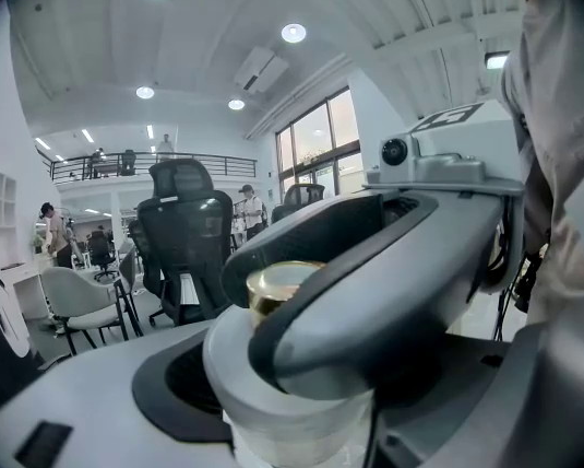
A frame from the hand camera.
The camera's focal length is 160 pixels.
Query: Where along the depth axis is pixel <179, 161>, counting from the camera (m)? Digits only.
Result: 0.60
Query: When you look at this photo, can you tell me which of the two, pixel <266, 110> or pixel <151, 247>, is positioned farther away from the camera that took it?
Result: pixel <266, 110>
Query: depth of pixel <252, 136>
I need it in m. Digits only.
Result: 5.56
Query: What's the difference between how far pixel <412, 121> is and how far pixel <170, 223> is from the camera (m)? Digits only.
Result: 1.43
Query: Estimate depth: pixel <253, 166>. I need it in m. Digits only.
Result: 5.86
